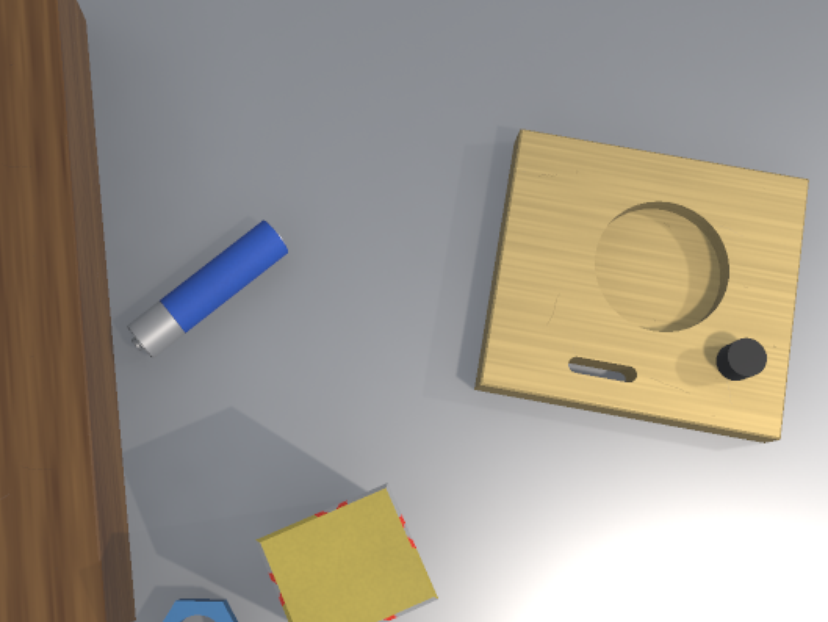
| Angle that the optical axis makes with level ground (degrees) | 77 |
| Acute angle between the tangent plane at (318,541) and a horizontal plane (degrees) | 0 |
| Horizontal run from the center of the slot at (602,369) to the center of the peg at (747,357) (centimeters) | 3.3 |
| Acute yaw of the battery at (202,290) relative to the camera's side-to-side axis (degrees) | 40 |
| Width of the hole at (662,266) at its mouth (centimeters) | 3.4 |
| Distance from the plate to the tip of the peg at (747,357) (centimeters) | 0.7 |
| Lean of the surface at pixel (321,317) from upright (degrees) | 90 |
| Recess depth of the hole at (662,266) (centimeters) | 0.6 |
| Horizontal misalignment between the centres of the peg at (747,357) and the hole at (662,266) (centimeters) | 2.9 |
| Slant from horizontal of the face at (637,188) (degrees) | 0 |
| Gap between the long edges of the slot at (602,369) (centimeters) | 0.4 |
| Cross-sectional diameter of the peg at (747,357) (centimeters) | 0.9 |
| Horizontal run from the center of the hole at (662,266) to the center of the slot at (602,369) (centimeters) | 3.1 |
